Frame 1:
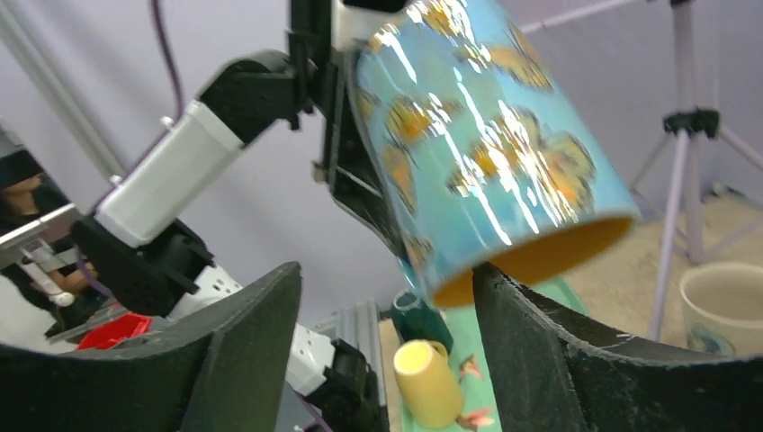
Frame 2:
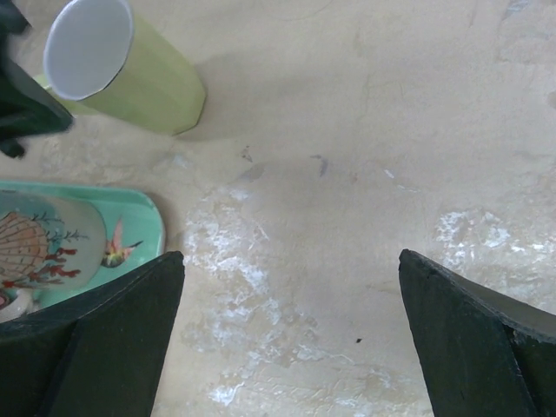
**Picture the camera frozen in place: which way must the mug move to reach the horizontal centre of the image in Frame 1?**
left

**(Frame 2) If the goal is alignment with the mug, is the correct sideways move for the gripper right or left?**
left

